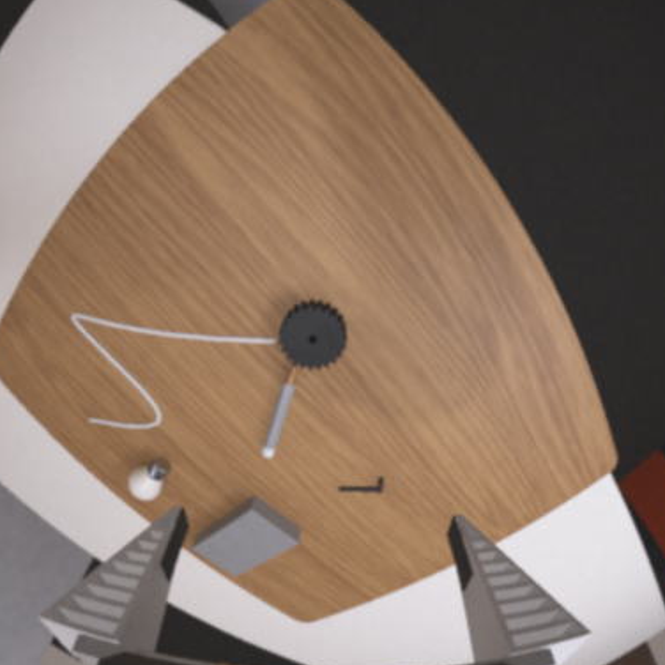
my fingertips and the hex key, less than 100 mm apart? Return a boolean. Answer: false
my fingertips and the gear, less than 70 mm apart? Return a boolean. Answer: false
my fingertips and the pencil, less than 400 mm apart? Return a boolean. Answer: true
